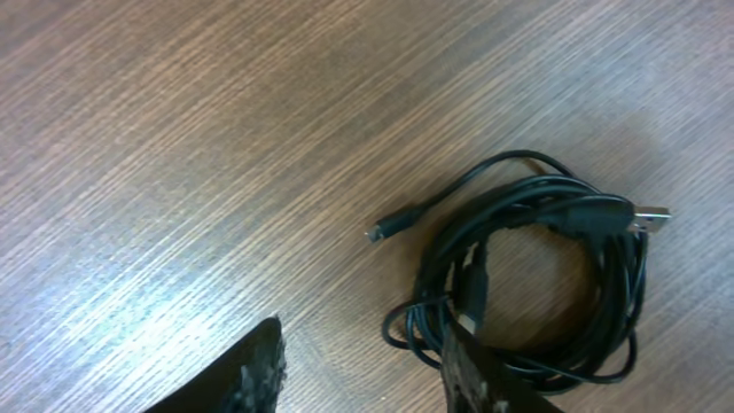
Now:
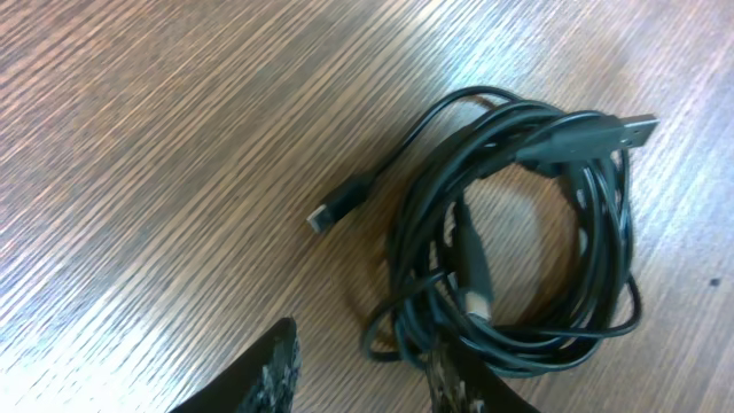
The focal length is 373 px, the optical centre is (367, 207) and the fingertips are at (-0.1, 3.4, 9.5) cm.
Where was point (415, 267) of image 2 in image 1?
[430, 287]
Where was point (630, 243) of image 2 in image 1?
[637, 310]
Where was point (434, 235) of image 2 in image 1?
[454, 265]
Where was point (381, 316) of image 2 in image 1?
[396, 314]
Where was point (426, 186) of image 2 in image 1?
[455, 228]
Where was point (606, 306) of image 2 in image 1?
[599, 358]
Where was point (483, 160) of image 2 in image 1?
[512, 215]
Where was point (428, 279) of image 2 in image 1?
[439, 297]
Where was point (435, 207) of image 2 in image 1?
[457, 246]
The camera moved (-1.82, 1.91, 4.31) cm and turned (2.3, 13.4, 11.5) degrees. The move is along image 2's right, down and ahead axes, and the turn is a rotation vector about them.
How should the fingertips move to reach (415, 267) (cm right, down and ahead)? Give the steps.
In image 1: (430, 287)
Lens distortion: small
With the camera's turn undone = (430, 287) rotated by (-2.3, -13.4, -11.5) degrees = (359, 296)
Parallax in x = 359 − 415 = -56 px
Pixels from centre = 359 − 367 = -8 px
Depth = (focal length × move right − pixels from centre × move ahead) ÷ parallax = (373 × (-1.82) − (-8) × 4.31) ÷ (-56) = (-678.86 − (-34.48)) ÷ (-56) = -644.38 ÷ (-56) = 11.5 cm
Right of the camera = (x − centre x) × depth ÷ focal length = (415 − 367) × 11.5 ÷ 373 = 1.5 cm
Down from the camera = (y − centre y) × depth ÷ focal length = (267 − 207) × 11.5 ÷ 373 = 1.8 cm
Offset = (right, down, depth) − fingertips = (1.5, 1.8, 11.5) − (-0.1, 3.4, 9.5) = (1.6, -1.6, 2.0) cm
Is that point where the fingertips would close? no
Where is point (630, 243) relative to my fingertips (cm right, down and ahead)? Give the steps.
In image 1: (637, 310)
Lens distortion: small
With the camera's turn undone = (637, 310) rotated by (-2.3, -13.4, -11.5) degrees = (537, 271)
Parallax in x = 537 − 630 = -93 px
Pixels from centre = 537 − 367 = 170 px
Depth = (focal length × move right − pixels from centre × move ahead) ÷ parallax = (373 × (-1.82) − 170 × 4.31) ÷ (-93) = (-678.86 − 732.7) ÷ (-93) = -1411.56 ÷ (-93) = 15.2 cm
Right of the camera = (x − centre x) × depth ÷ focal length = (630 − 367) × 15.2 ÷ 373 = 10.7 cm
Down from the camera = (y − centre y) × depth ÷ focal length = (243 − 207) × 15.2 ÷ 373 = 1.5 cm
Offset = (right, down, depth) − fingertips = (10.7, 1.5, 15.2) − (-0.1, 3.4, 9.5) = (10.8, -1.9, 5.7) cm
Is that point where the fingertips would close? no
